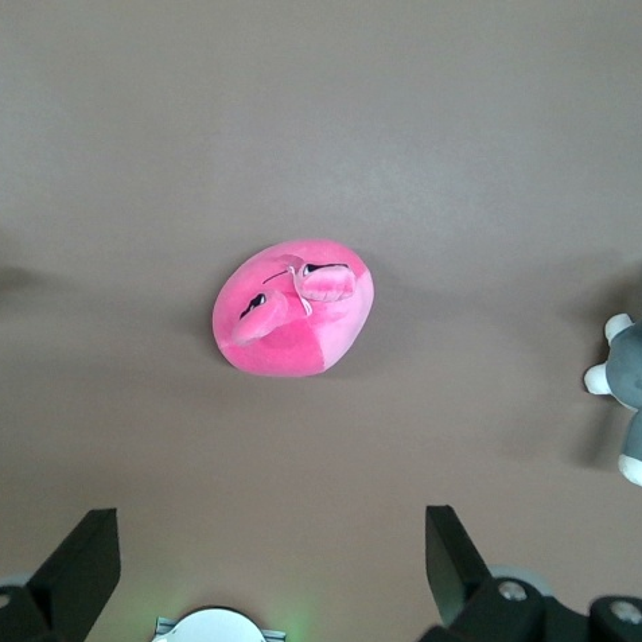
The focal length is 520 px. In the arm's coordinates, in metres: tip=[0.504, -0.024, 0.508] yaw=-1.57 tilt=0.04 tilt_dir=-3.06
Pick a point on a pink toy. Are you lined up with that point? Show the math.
Pink toy: at (294, 306)
Spot straight below the gripper: (291, 327)
Offset right in the picture ≈ 0.002 m
Offset up in the picture ≈ 0.022 m
Picture right, in the arm's axes = (cos(yaw), sin(yaw)) = (cos(-1.57), sin(-1.57)) = (0.001, -1.000)
Picture up, in the arm's axes = (-sin(yaw), cos(yaw)) = (1.000, 0.001)
Move = offset right * picture right + offset up * picture up = 0.002 * (0.001, -1.000) + 0.022 * (1.000, 0.001) = (0.022, -0.002) m
New position = tip + move = (0.504, -0.024) + (0.022, -0.002) = (0.526, -0.026) m
Distance to move = sqrt(0.022^2 + (-0.002)^2) = 0.022 m
Lined up (within 0.02 m)? 0.022 >= 0.02, so no
